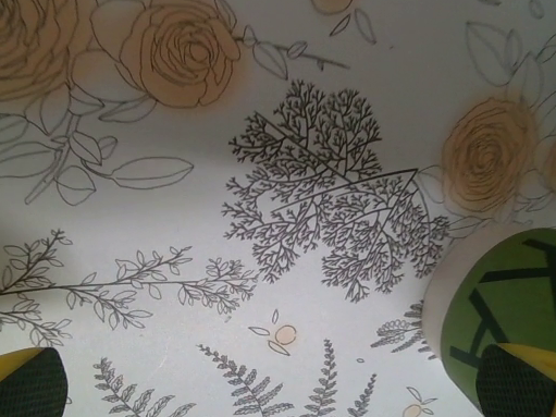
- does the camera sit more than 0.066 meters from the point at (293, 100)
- Yes
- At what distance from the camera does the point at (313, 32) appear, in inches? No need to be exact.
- 4 inches
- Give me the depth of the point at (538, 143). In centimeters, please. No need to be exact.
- 15 centimeters
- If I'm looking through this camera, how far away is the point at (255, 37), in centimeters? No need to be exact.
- 11 centimeters
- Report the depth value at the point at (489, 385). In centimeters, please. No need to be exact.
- 9 centimeters
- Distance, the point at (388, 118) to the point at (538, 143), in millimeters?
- 64 millimeters
